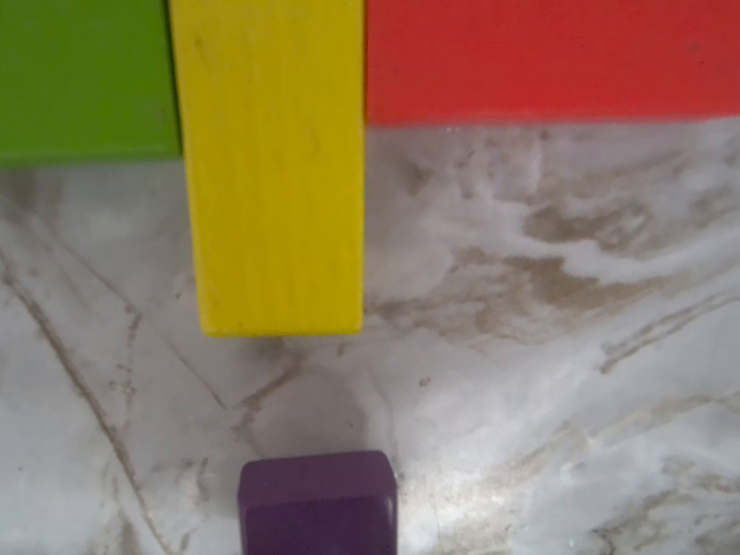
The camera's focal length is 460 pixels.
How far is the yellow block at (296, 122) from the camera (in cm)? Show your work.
Real size ≈ 2.8 cm
Opposite edges: (181, 122), (365, 122)
Apparent size = 365 - 181 = 184 px
Distance = focal length * real size / apparent size = 460 * 2.8 / 184 = 7.0 cm
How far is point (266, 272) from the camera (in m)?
0.078
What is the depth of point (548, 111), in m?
0.070
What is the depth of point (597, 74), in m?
0.068
